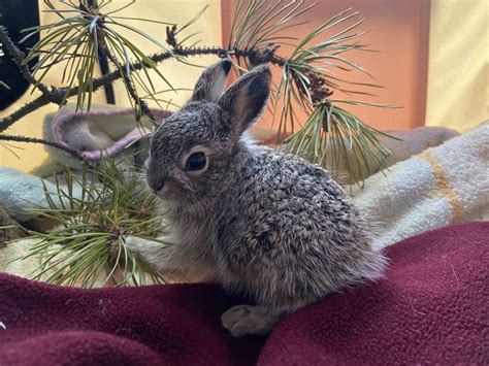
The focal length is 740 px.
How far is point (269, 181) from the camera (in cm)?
36.5
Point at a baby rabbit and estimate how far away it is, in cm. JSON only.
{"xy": [251, 208], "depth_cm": 36.0}
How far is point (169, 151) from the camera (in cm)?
36.5
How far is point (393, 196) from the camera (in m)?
0.476
